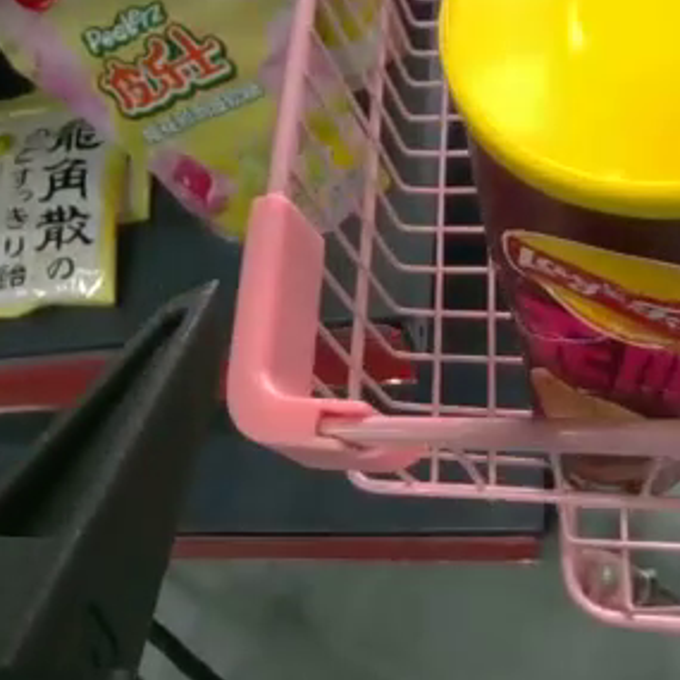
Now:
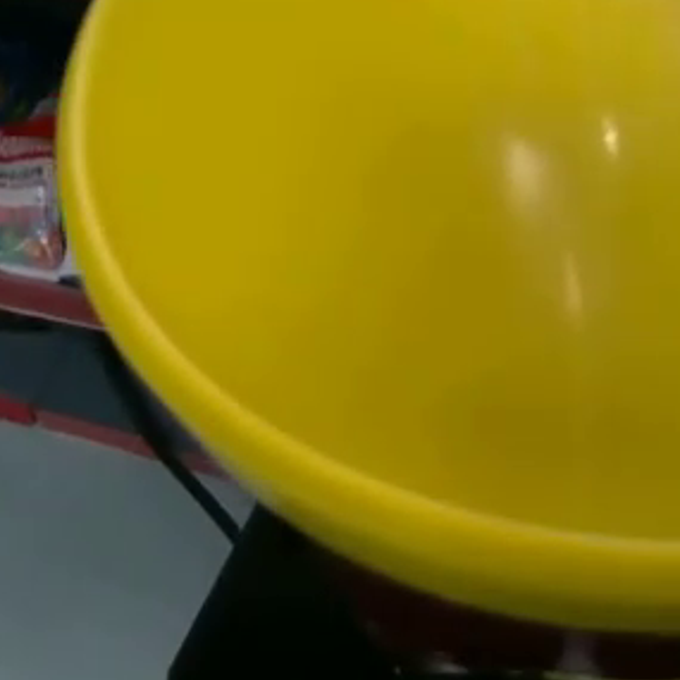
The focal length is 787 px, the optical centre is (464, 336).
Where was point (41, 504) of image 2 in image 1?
out of view
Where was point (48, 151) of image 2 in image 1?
out of view
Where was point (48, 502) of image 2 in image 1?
out of view
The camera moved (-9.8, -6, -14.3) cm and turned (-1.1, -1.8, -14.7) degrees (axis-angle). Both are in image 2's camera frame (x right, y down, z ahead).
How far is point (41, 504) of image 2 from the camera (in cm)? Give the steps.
Match in image 1: out of view, so can't triangulate
Estimated depth ≈ 121.4 cm
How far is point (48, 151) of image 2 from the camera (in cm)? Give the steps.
Match in image 1: out of view, so can't triangulate
Estimated depth ≈ 77.0 cm
